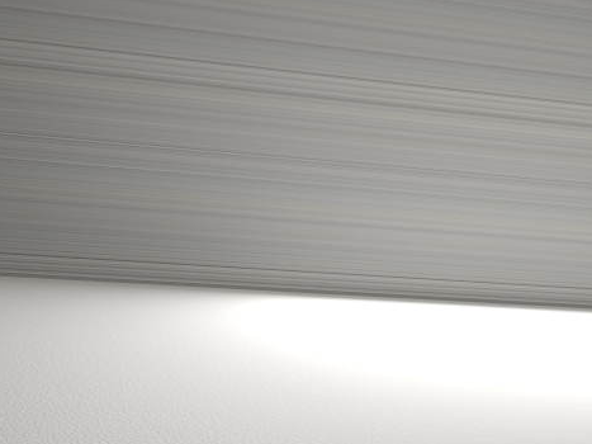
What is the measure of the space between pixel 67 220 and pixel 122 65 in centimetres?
68

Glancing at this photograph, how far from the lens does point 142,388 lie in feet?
9.58

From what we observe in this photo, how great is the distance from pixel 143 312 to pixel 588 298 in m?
2.47

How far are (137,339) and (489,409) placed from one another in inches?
43.7

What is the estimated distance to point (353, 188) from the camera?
5054 millimetres

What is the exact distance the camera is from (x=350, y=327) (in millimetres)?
4243

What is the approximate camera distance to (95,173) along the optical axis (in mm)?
4609

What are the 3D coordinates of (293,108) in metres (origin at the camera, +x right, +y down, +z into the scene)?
(-0.01, -0.49, 4.91)

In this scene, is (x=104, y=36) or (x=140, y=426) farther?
(x=104, y=36)

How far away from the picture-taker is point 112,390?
287 centimetres

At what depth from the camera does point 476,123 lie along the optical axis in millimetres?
5243

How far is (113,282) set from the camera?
4692 millimetres

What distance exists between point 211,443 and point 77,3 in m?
2.53

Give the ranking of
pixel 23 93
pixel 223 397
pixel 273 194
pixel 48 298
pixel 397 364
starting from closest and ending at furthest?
1. pixel 223 397
2. pixel 397 364
3. pixel 48 298
4. pixel 23 93
5. pixel 273 194

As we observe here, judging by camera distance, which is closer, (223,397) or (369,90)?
(223,397)

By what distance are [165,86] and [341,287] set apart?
47.7 inches

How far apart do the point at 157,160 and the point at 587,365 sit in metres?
1.88

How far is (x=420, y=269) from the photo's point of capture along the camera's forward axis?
5.22 metres

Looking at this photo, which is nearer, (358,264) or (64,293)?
(64,293)

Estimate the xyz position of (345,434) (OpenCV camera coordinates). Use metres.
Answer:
(0.12, 0.51, 2.72)

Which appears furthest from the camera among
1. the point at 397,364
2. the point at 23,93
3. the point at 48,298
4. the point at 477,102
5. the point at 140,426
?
the point at 477,102

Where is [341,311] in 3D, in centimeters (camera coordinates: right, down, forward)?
(18, 36, 462)

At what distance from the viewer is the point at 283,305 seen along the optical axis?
15.1 feet
